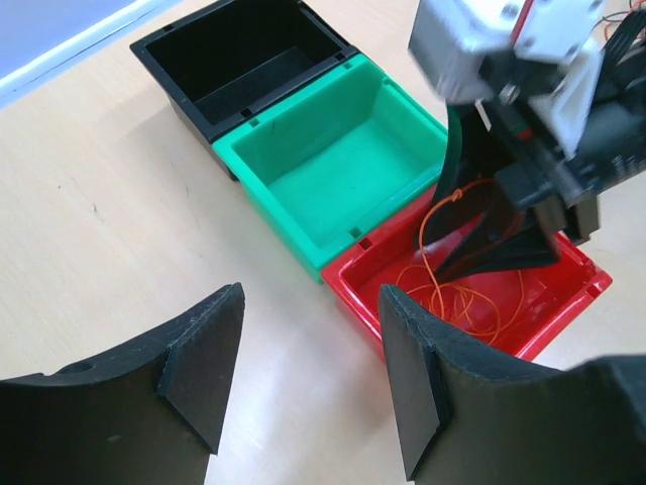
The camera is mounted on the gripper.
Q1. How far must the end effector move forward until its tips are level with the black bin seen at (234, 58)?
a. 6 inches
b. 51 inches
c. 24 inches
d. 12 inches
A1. d. 12 inches

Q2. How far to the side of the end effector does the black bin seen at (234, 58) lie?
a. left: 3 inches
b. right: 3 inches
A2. a. left: 3 inches

